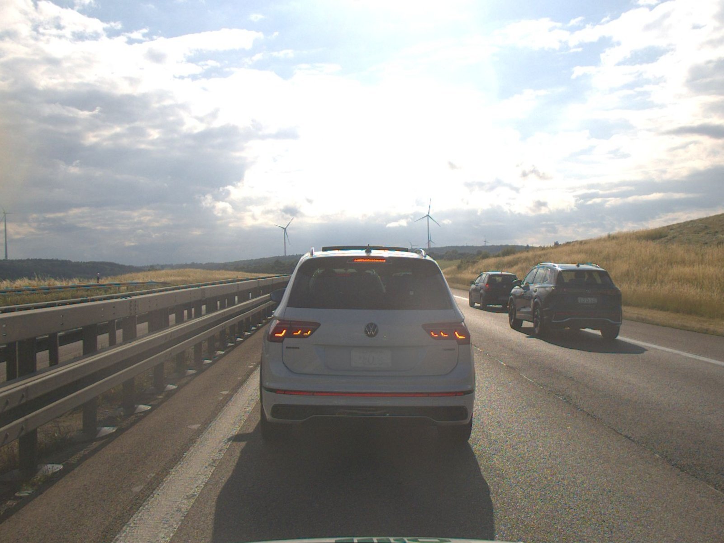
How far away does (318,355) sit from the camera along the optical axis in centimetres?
558

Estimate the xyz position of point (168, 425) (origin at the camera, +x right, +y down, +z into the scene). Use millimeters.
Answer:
(-1860, 1409, 7015)

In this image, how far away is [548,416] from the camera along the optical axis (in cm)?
753

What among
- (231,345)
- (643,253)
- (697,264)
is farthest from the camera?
(643,253)

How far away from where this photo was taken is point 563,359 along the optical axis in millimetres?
12434

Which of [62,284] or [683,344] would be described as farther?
[62,284]

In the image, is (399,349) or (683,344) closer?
(399,349)

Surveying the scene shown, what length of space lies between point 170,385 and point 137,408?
4.79ft

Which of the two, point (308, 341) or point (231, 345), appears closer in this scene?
point (308, 341)

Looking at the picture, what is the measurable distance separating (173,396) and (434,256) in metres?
4.80

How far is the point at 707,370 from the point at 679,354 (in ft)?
7.65

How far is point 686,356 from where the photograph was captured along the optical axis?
13.3m

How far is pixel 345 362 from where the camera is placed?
5585 millimetres

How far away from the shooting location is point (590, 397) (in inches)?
340

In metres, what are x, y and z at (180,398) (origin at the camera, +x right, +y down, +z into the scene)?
(-2.18, 1.46, 8.77)

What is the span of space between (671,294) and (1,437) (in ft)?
92.8

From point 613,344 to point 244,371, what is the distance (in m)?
8.58

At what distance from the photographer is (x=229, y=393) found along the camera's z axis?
871cm

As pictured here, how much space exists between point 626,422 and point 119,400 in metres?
5.88

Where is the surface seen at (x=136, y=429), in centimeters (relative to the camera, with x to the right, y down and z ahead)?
(-221, 147, 715)

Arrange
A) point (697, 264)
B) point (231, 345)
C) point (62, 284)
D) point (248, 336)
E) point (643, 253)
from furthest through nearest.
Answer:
1. point (643, 253)
2. point (62, 284)
3. point (697, 264)
4. point (248, 336)
5. point (231, 345)

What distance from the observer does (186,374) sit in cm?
1094

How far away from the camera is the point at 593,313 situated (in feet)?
51.9
